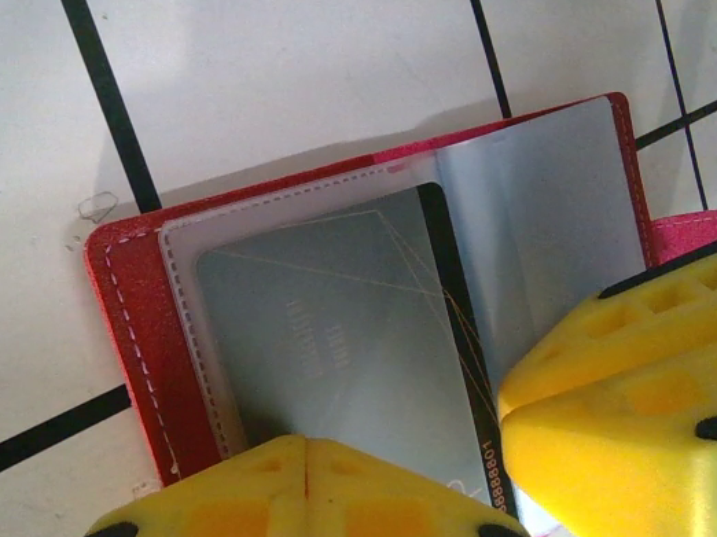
What direction, left or right, puts the gripper in line with the red card holder seen at [124, 253]? -> Left
How far in front of the end effector tip, along its axis, is the silvery grey credit card seen at [341, 315]? -> About 18 mm
What planar nudge makes the fingers point straight at the silvery grey credit card seen at [341, 315]? -> 8 mm right; 20 mm up
Project the fingertip-to-red card holder seen at [124, 253] vector onto the approach axis: how long is it? -> About 7 mm
To aim the TCP right at the red card holder seen at [124, 253], is that up or down in the image? -> Up
